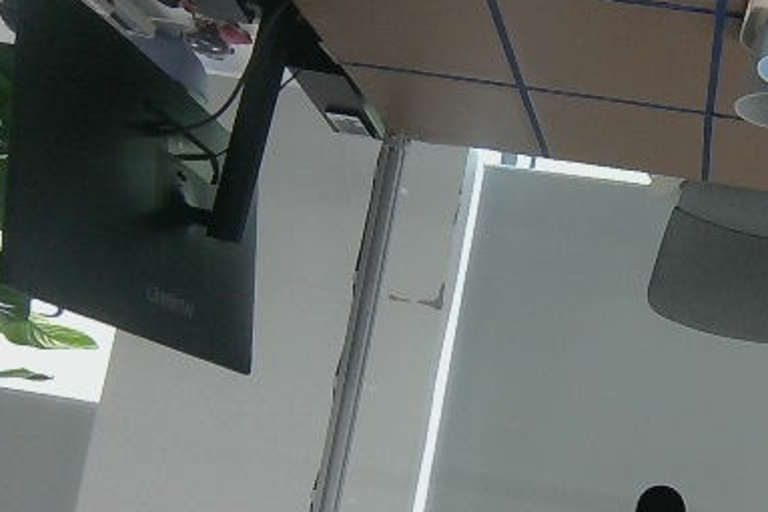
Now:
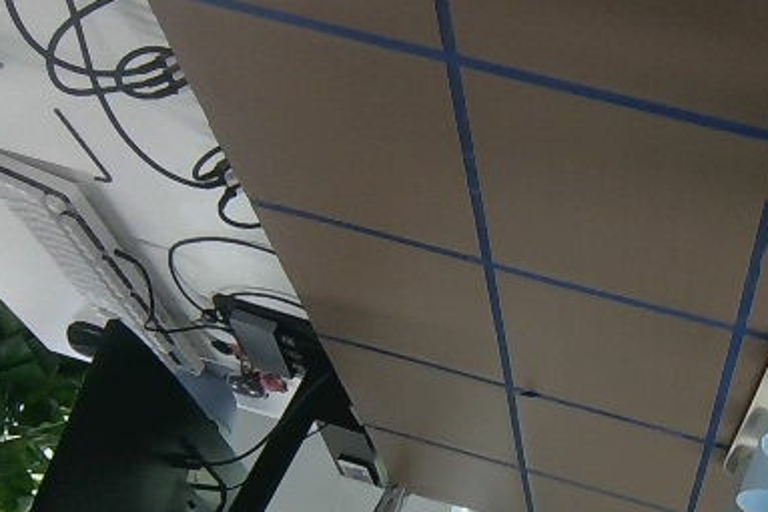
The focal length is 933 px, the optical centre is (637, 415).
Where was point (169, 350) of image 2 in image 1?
[110, 11]
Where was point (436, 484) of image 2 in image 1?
[436, 125]
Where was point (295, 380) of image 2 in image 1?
[255, 24]
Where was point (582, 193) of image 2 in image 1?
out of view
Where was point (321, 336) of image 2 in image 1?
out of view
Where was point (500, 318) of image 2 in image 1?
out of view
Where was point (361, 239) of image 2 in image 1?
out of view
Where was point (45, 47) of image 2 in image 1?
out of view
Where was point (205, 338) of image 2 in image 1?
out of view
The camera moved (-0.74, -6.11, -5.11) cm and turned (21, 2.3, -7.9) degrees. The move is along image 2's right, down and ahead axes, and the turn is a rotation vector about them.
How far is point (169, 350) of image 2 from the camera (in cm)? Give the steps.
Same point in image 1: (110, 11)
Lens distortion: small
Without the rotation = (110, 11) rotated by (-21, -2.3, 7.9) degrees = (147, 306)
Shift in y = 306 - 350 = -44 px
Pixels from centre = 306 - 415 = -109 px
Depth = (focal length × move down - pixels from centre × move ahead) / shift = (933 × (-6.11) - (-109) × (-5.11)) / (-44) = (-5700.63 - 556.99) / (-44) = -6257.62 / (-44) = 142.2 cm
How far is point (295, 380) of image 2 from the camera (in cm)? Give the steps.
Same point in image 1: (255, 24)
Lens distortion: small
Without the rotation = (255, 24) rotated by (-21, -2.3, 7.9) degrees = (277, 336)
Shift in y = 336 - 380 = -44 px
Pixels from centre = 336 - 415 = -79 px
Depth = (focal length × move down - pixels from centre × move ahead) / shift = (933 × (-6.11) - (-79) × (-5.11)) / (-44) = (-5700.63 - 403.69) / (-44) = -6104.32 / (-44) = 138.7 cm
